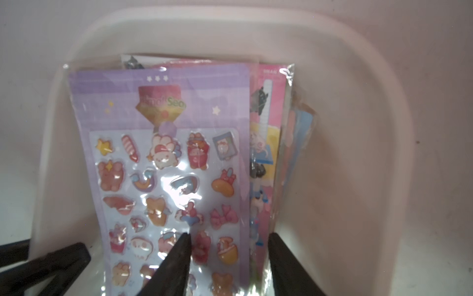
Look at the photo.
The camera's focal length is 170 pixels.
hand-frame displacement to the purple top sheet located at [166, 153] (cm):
3.7 left, 4.1 up, 2.3 forward
